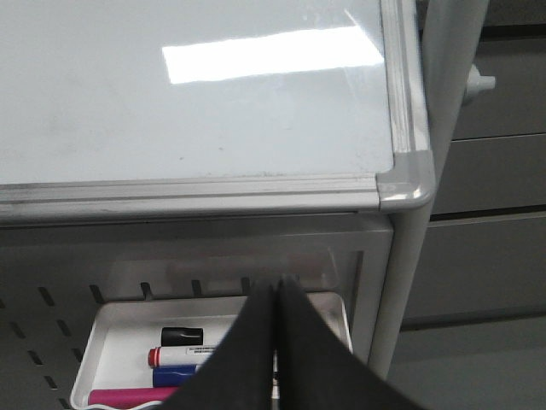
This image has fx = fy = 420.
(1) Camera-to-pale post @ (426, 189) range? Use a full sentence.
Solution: The depth of the pale post @ (426, 189) is 22.8 cm.
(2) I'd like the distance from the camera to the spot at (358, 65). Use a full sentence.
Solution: Seen from the camera, the spot at (358, 65) lies at a depth of 24.3 cm.
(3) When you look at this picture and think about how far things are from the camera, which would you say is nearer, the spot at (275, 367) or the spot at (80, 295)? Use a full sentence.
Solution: Comparing the spot at (275, 367) with the spot at (80, 295), the nearer to the camera is the spot at (275, 367).
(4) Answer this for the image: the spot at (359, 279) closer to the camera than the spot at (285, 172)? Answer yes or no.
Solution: no
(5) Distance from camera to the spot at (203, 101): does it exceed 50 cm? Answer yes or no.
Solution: no
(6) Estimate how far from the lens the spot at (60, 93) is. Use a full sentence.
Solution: The spot at (60, 93) appears at a camera distance of 23.8 cm.
